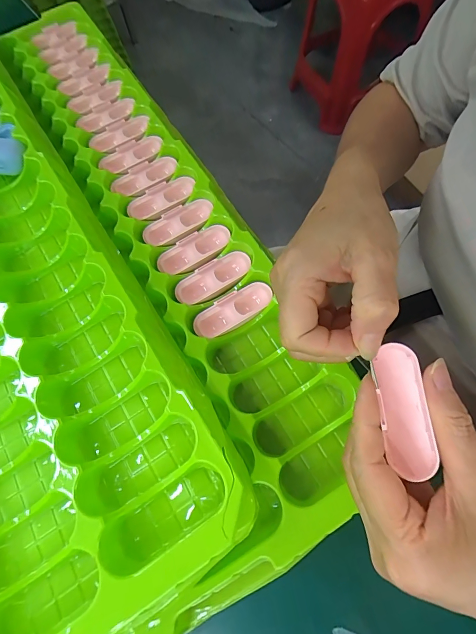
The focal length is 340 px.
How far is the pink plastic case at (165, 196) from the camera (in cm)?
30.2
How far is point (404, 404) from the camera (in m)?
0.165
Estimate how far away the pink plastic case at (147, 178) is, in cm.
31.2
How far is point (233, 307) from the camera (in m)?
0.257
